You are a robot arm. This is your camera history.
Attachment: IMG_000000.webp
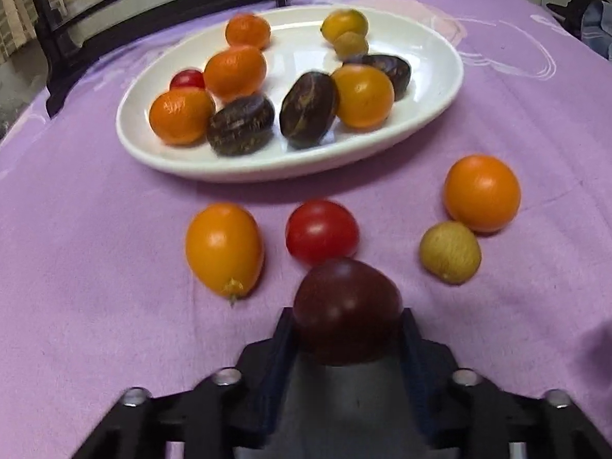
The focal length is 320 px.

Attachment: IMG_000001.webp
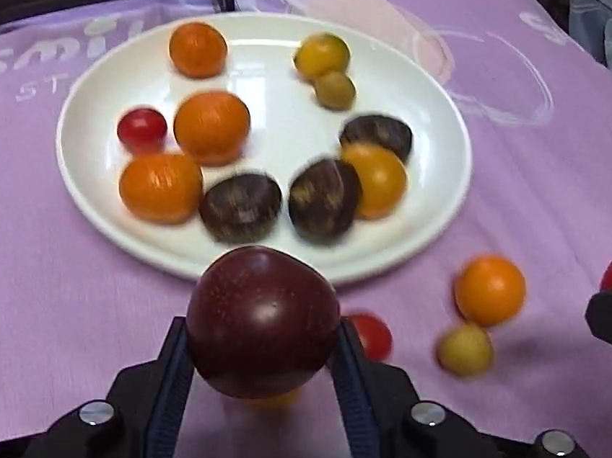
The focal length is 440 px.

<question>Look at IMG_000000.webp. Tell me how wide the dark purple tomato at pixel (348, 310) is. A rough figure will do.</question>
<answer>0.04 m.</answer>
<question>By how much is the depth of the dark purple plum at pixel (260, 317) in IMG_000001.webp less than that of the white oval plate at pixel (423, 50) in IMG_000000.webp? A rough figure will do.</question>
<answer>0.12 m.</answer>
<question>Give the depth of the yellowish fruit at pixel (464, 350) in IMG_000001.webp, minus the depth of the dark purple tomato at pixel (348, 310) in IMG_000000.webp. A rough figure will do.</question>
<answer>0.09 m.</answer>
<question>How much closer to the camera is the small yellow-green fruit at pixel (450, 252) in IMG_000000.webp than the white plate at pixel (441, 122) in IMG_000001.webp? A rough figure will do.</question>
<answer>0.15 m.</answer>
